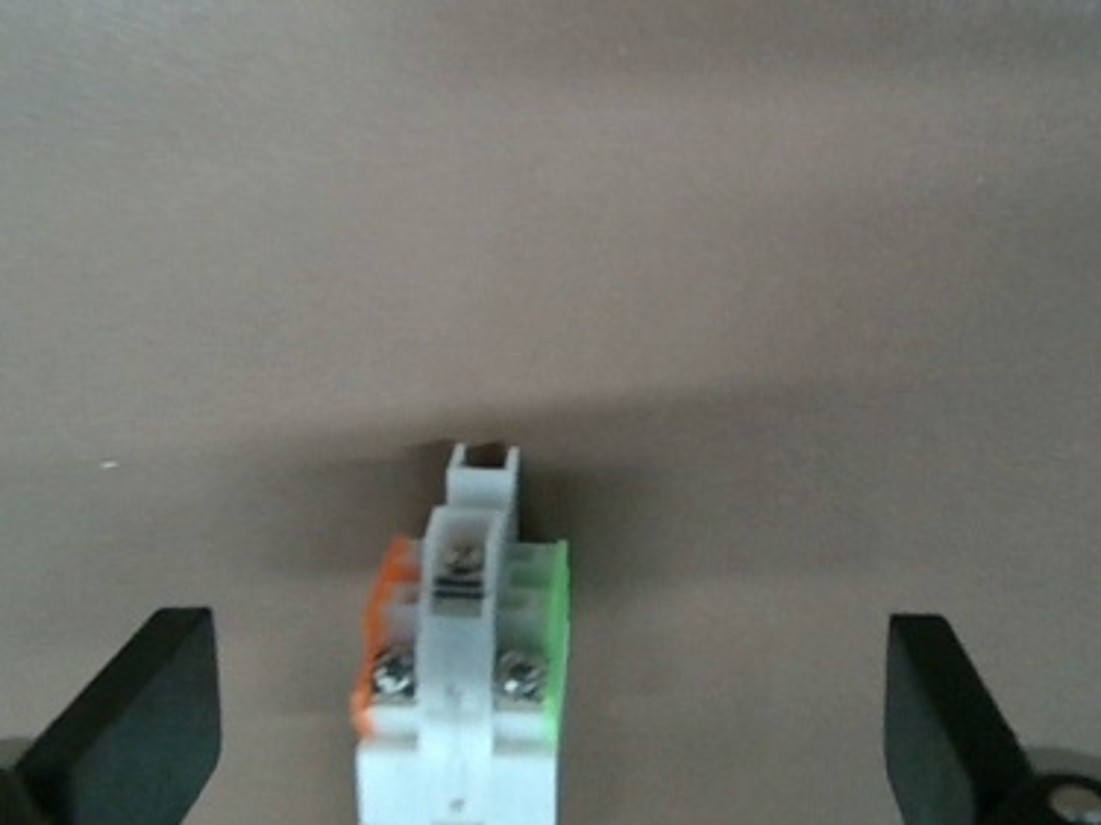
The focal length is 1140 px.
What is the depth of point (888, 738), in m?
0.15
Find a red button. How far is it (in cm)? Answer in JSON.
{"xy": [453, 662], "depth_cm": 16.8}
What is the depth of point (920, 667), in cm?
13.4
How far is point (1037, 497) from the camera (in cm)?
20.5
